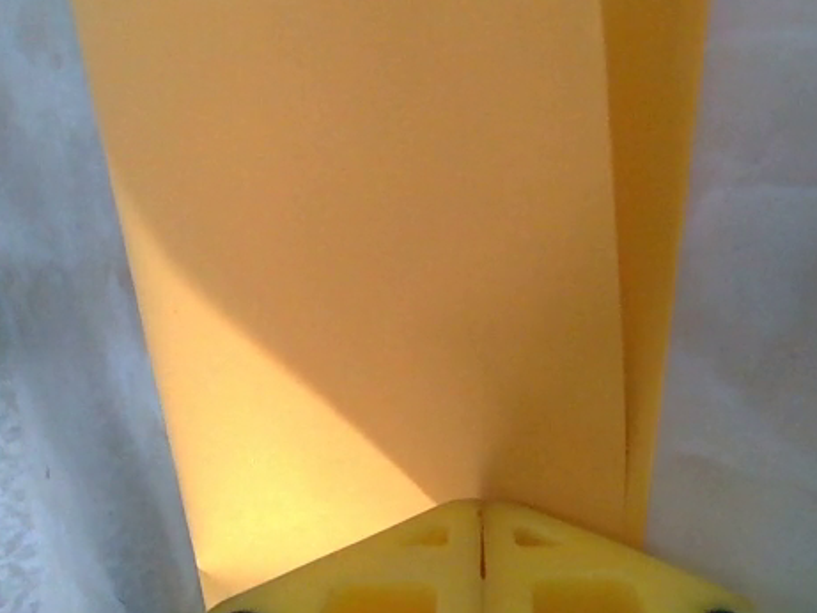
### Estimate the sideways and vertical offset of the thin bright orange paper sheet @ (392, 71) from the gripper's line of sight. Answer in inches. Use a full sentence.
The end effector points straight at the thin bright orange paper sheet after shifting 0.5 inches to the left and 2.2 inches up.

